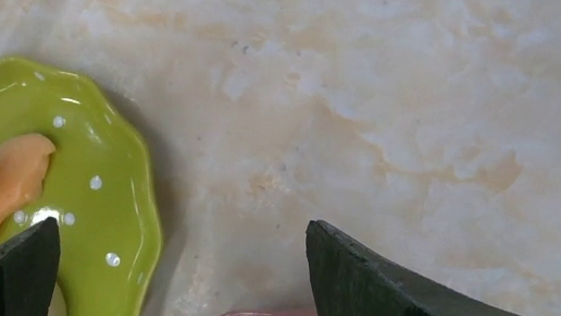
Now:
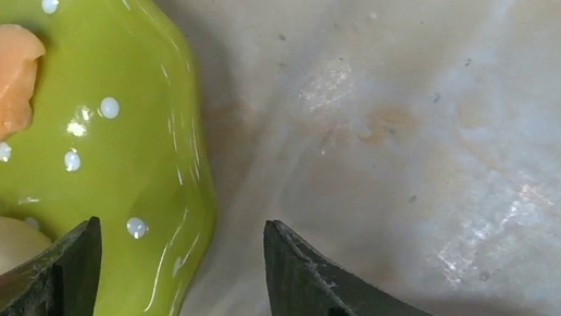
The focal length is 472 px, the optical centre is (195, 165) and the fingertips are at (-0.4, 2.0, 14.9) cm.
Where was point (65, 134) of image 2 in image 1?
[64, 202]
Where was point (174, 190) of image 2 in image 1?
[137, 232]
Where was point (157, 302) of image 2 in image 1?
[125, 311]
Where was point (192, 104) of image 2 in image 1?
[149, 176]
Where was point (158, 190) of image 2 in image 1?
[125, 232]
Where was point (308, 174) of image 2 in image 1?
[218, 217]
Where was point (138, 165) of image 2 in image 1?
[112, 217]
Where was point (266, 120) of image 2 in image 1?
[192, 186]
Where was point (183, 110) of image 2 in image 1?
[143, 180]
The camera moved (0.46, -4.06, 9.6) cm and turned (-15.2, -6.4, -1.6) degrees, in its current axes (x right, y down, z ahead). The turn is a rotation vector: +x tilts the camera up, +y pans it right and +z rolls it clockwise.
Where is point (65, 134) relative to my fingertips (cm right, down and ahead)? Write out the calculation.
Same point in image 1: (64, 202)
Lens distortion: small
With the camera's turn undone = (64, 202) rotated by (15.2, 6.4, 1.6) degrees = (119, 73)
Shift in y = 73 − 134 = -61 px
Pixels from centre = 73 − 165 = -92 px
Depth = (focal length × move down − pixels from centre × move ahead) ÷ shift = (472 × (-4.06) − (-92) × 9.6) ÷ (-61) = (-1916.32 − (-883.2)) ÷ (-61) = -1033.12 ÷ (-61) = 16.9 cm
Right of the camera = (x − centre x) × depth ÷ focal length = (65 − 195) × 16.9 ÷ 472 = -4.7 cm
Down from the camera = (y − centre y) × depth ÷ focal length = (134 − 165) × 16.9 ÷ 472 = -1.1 cm
Offset = (right, down, depth) − fingertips = (-4.7, -1.1, 16.9) − (-0.4, 2.0, 14.9) = (-4.3, -3.1, 2.0) cm
Between the fingers? no
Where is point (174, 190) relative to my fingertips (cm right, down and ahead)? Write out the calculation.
Same point in image 1: (137, 232)
Lens distortion: small
With the camera's turn undone = (137, 232) rotated by (15.2, 6.4, 1.6) degrees = (190, 105)
Shift in y = 105 − 190 = -85 px
Pixels from centre = 105 − 165 = -60 px
Depth = (focal length × move down − pixels from centre × move ahead) ÷ shift = (472 × (-4.06) − (-60) × 9.6) ÷ (-85) = (-1916.32 − (-576)) ÷ (-85) = -1340.32 ÷ (-85) = 15.8 cm
Right of the camera = (x − centre x) × depth ÷ focal length = (174 − 195) × 15.8 ÷ 472 = -0.7 cm
Down from the camera = (y − centre y) × depth ÷ focal length = (190 − 165) × 15.8 ÷ 472 = 0.8 cm
Offset = (right, down, depth) − fingertips = (-0.7, 0.8, 15.8) − (-0.4, 2.0, 14.9) = (-0.3, -1.2, 0.9) cm
Between the fingers? maybe
